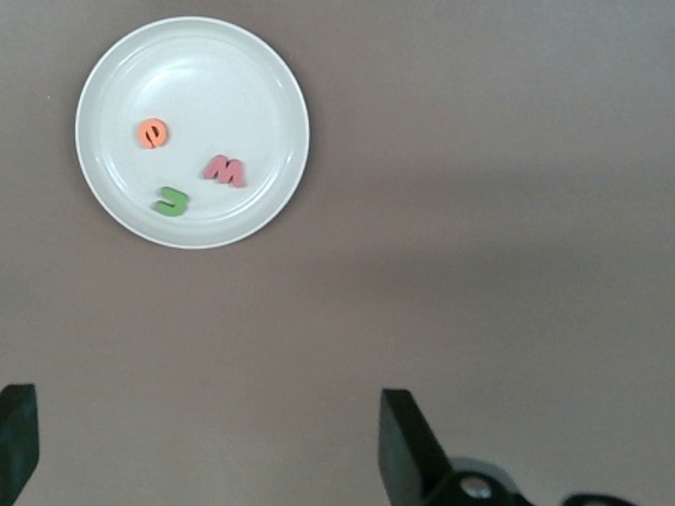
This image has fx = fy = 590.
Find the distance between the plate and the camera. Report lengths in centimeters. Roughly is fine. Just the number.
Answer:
51
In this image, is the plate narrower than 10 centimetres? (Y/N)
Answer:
N
